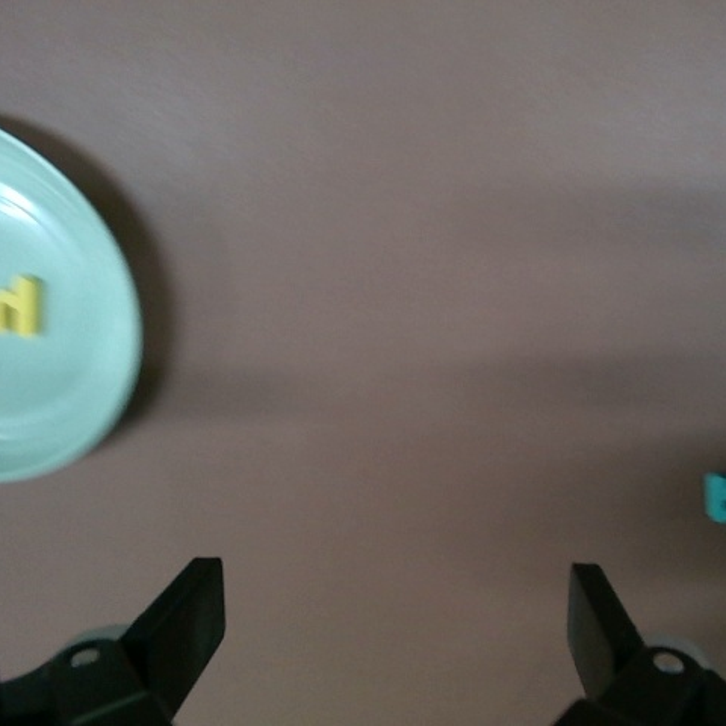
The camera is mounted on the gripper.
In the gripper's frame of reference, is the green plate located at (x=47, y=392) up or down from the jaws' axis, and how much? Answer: up 3.4cm
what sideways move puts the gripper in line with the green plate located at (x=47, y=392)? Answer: left 21.2cm
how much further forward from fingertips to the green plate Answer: 17.3cm
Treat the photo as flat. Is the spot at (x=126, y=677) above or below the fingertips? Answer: below
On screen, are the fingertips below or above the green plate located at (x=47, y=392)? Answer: below
